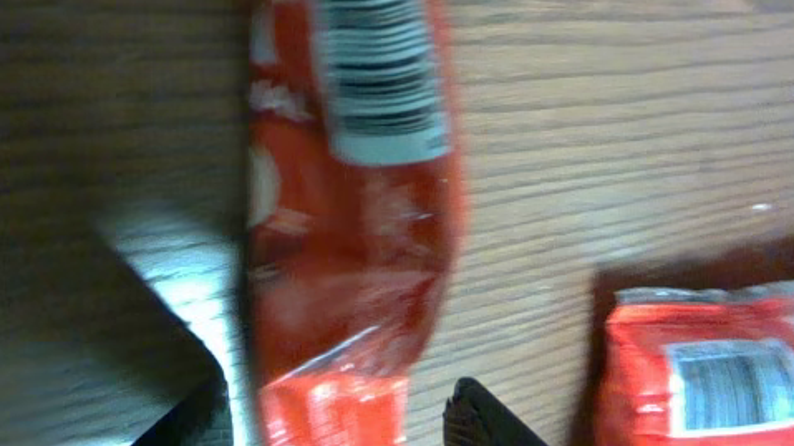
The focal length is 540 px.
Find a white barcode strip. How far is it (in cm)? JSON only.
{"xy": [743, 382], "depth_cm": 13.0}
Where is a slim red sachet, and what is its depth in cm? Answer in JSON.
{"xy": [355, 173], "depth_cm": 6.5}
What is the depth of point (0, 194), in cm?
6.8
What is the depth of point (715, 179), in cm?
14.0
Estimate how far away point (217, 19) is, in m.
0.071
